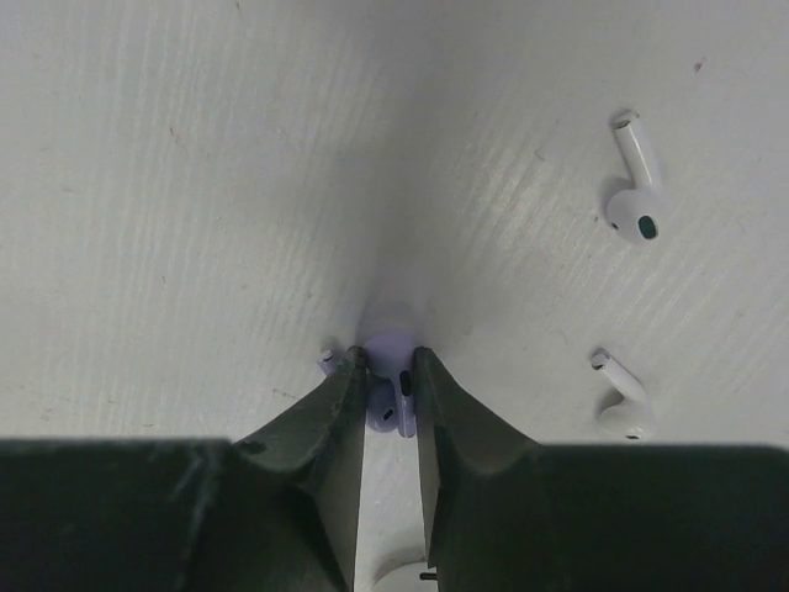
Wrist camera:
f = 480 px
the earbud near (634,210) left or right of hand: Right.
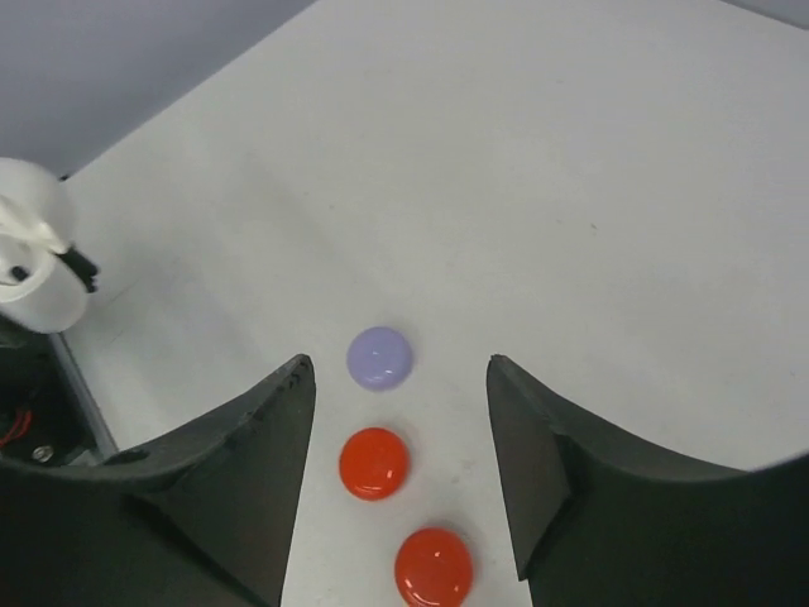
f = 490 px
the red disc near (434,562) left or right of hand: Right.
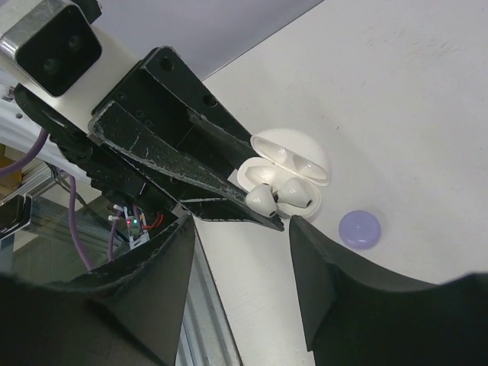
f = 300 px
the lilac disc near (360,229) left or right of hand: Right.
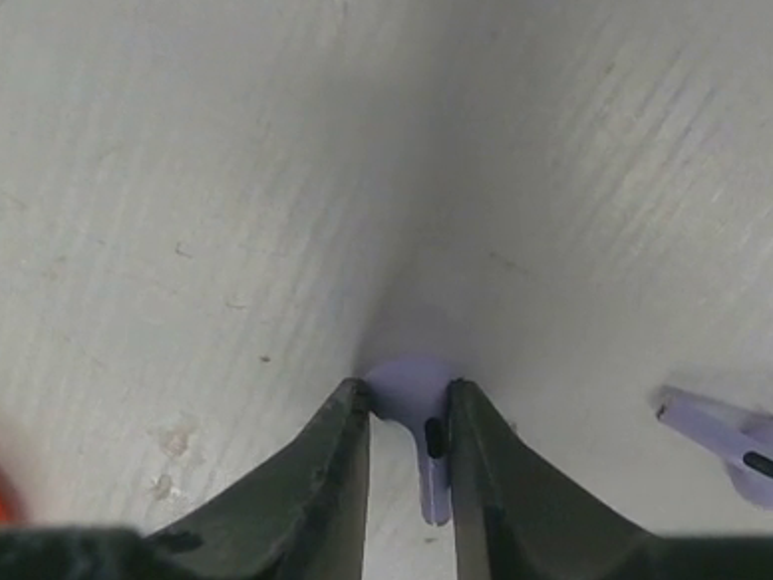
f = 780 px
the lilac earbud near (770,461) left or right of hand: Right.
